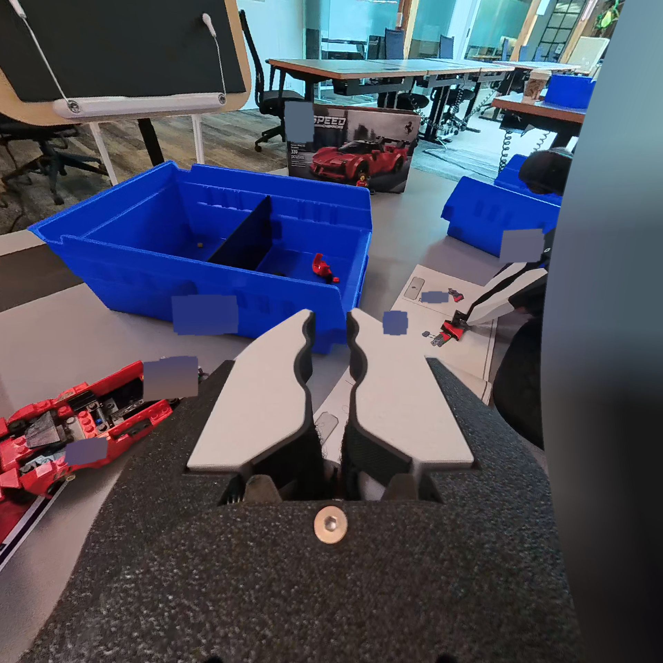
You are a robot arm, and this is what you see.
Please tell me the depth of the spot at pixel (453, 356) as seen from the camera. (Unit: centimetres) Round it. Roughly 31cm
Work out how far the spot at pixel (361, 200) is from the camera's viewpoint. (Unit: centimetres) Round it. Roughly 37cm
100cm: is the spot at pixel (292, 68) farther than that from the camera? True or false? True
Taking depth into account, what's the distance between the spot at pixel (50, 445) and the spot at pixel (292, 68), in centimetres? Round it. Roughly 281cm
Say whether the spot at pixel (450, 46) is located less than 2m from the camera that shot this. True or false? False
